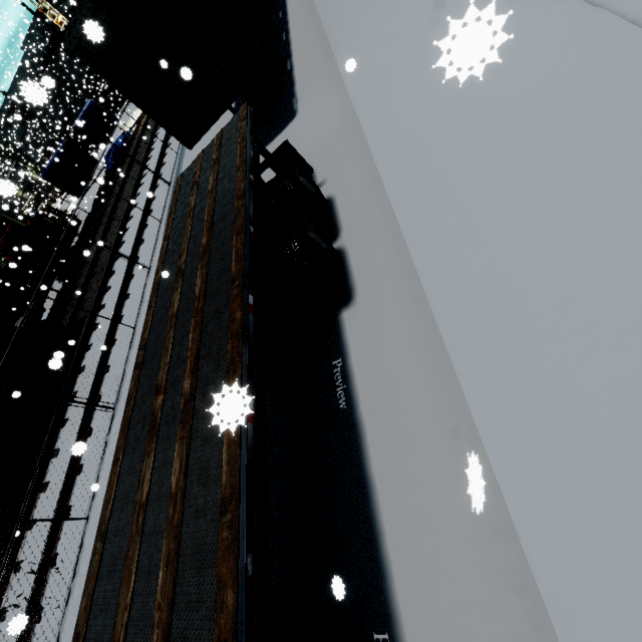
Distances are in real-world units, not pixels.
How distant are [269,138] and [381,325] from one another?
6.89m

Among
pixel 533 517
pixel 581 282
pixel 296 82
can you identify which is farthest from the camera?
pixel 296 82

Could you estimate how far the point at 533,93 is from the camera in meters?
3.20

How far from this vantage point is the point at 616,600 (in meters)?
1.68

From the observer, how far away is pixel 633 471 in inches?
71.6

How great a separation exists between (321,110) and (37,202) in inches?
3460

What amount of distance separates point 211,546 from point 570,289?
3.09 metres

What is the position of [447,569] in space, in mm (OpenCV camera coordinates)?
(1016, 1988, 2570)

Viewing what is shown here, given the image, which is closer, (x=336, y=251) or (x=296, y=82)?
(x=336, y=251)

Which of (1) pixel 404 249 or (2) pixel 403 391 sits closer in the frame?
(2) pixel 403 391

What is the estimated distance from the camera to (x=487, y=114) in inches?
136

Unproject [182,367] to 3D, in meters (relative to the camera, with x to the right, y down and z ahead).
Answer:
(-1.42, 0.48, 3.27)

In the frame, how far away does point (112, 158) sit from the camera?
24.8 metres

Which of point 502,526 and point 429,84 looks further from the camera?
point 429,84

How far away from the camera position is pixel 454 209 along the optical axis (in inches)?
129

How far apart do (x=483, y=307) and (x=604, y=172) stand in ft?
4.49

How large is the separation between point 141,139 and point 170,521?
23568mm

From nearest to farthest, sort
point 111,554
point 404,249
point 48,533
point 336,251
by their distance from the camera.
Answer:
point 111,554, point 404,249, point 336,251, point 48,533

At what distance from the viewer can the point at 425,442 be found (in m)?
3.04

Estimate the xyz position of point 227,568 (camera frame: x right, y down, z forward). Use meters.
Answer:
(-0.57, 1.49, 1.94)

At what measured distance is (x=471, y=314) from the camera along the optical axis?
2744mm

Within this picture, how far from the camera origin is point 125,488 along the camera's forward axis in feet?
10.0

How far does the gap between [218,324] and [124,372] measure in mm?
5711
